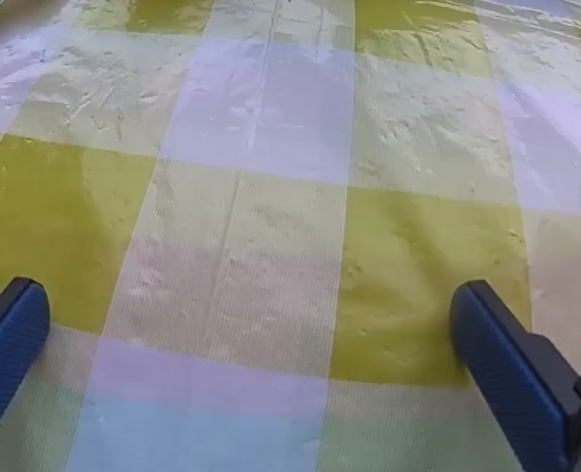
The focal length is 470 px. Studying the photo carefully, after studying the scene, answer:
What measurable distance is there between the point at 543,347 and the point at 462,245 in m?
0.047

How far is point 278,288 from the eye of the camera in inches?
4.66

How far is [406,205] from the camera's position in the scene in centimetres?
13.2

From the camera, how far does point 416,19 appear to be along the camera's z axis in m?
0.171

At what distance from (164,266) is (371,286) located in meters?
0.053

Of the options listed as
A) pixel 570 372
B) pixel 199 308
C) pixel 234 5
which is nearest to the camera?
pixel 570 372

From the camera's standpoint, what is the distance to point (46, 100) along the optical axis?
0.460 ft

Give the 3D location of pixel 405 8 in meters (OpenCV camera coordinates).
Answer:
(0.050, -0.092, 0.174)

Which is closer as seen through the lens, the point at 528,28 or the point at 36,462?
the point at 36,462

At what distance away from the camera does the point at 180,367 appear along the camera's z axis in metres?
0.107

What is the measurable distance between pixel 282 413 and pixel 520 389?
0.173 ft

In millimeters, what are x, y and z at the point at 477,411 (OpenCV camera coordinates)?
(47, 46, 107)

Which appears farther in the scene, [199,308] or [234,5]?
[234,5]

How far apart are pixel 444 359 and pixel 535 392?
3.8 cm

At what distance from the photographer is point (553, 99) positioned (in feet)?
0.515

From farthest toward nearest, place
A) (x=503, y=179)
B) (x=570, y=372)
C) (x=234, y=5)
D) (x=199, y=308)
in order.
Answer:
(x=234, y=5) → (x=503, y=179) → (x=199, y=308) → (x=570, y=372)

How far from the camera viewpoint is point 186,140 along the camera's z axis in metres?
0.137

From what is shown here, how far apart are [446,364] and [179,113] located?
4.20 inches

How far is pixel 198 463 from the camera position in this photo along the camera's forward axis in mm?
98

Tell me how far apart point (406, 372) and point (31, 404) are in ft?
0.299

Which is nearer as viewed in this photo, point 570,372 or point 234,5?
point 570,372

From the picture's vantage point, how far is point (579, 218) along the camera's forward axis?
5.24 inches

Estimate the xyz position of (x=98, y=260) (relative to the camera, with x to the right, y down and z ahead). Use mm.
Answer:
(-50, 8, 117)
